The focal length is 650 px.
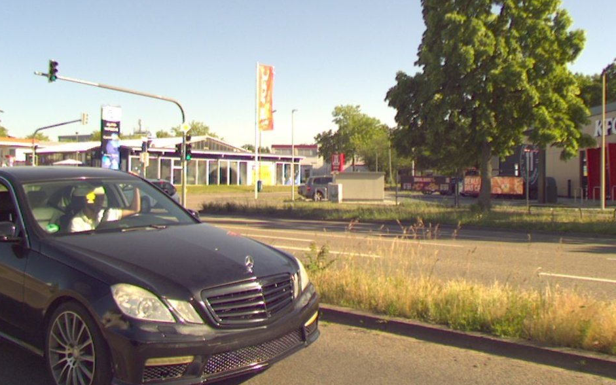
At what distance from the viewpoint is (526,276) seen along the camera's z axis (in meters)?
9.58

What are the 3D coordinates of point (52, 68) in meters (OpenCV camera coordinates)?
(-10.39, -4.90, 25.81)

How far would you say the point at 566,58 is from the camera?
26.4 metres

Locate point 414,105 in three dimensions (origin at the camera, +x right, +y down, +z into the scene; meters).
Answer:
(4.75, -3.82, 29.33)

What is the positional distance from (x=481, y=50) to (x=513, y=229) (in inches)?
301

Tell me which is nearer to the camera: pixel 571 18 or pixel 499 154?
pixel 571 18

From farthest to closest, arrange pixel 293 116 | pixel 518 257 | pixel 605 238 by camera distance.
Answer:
pixel 293 116, pixel 605 238, pixel 518 257

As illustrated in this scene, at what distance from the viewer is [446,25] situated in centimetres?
2815

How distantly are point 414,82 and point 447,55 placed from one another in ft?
10.7

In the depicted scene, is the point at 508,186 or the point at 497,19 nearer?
the point at 497,19

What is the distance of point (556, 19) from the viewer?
26065 mm

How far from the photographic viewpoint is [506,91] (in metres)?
26.5

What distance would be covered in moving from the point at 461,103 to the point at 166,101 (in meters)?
13.9

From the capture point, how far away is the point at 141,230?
18.3ft

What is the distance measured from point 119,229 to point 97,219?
1.37ft

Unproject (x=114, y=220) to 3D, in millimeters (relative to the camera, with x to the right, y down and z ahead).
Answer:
(-1786, 255, 5971)

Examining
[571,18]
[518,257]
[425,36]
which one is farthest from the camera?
[425,36]

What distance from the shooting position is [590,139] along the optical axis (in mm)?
25309

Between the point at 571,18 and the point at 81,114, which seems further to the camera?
the point at 81,114

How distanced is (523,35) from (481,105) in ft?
10.7

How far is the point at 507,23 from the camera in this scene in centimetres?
2705

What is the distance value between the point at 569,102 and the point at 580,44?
224cm

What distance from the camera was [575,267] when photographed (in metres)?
11.2
